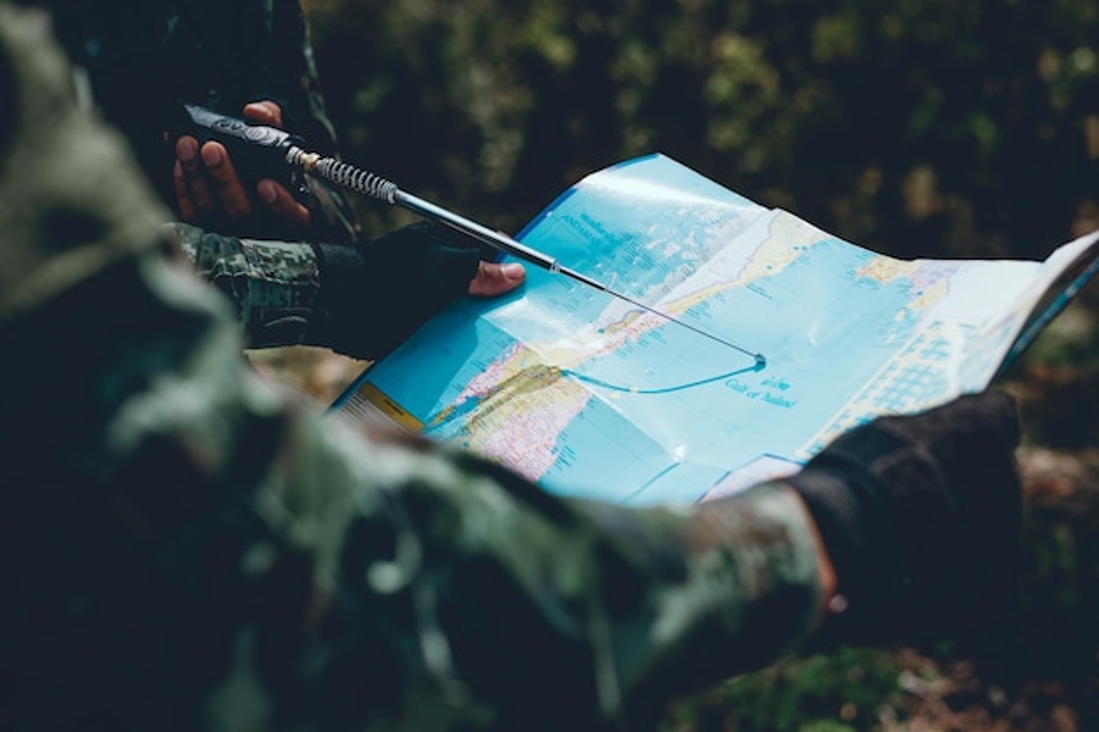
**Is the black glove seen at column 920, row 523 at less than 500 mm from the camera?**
no

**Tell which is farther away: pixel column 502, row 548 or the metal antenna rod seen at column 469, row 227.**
My answer is the metal antenna rod seen at column 469, row 227.

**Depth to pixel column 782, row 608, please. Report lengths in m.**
I'd estimate 0.756 m.

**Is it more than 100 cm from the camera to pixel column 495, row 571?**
no

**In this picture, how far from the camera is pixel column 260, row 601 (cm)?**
About 67.9 cm from the camera.

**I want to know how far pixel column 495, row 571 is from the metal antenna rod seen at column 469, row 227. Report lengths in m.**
They're about 0.374 m apart.

